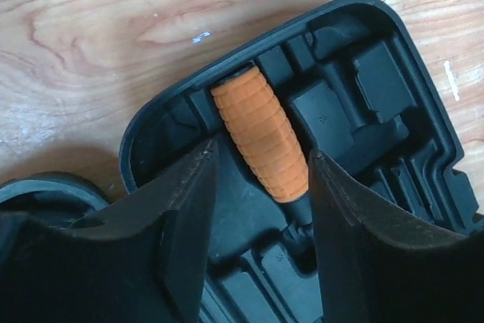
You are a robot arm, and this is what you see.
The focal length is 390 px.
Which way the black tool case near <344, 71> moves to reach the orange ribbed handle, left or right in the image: left.
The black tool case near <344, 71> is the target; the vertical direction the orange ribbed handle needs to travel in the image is up.
